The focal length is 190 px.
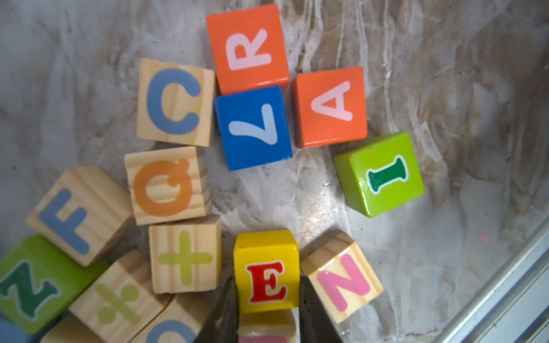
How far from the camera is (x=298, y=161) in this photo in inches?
3.97

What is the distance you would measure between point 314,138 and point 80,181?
3.94 inches

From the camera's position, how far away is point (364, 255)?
0.109m

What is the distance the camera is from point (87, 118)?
90mm

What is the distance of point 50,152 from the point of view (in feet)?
0.297

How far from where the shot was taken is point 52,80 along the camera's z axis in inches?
3.44

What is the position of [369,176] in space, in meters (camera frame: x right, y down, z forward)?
(0.043, -0.001, 0.085)

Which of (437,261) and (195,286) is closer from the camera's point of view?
(195,286)

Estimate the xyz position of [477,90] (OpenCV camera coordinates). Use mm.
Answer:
(112, -45, 105)

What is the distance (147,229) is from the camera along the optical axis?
0.098 m

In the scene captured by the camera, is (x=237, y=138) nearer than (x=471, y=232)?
Yes

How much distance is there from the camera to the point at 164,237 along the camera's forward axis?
0.278 ft

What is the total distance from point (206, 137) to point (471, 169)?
0.145 metres

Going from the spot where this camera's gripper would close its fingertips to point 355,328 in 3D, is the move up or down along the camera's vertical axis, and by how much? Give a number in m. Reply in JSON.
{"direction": "down", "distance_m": 0.033}

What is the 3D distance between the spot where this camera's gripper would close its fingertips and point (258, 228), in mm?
27

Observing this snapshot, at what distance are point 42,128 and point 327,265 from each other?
0.481ft

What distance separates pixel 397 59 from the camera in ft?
0.327

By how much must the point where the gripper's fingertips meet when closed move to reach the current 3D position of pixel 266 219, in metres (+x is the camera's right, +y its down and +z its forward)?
(-0.003, -0.030, 0.007)

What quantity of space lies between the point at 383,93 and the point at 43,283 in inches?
6.80

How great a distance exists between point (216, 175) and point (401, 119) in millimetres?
102

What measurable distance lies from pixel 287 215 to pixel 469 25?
0.438ft

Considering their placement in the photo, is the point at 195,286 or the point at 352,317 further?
the point at 352,317

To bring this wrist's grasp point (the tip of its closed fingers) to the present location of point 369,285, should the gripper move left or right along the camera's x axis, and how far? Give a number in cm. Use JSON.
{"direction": "right", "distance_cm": 4.9}

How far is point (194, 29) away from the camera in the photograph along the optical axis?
3.56 inches

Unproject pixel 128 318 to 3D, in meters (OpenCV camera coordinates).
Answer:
(-0.065, 0.060, 0.087)
